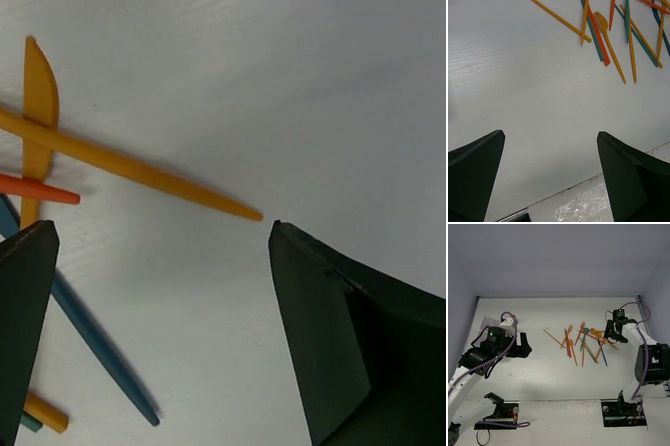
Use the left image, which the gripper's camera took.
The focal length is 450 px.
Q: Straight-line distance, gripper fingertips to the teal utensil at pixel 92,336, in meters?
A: roughly 0.101 m
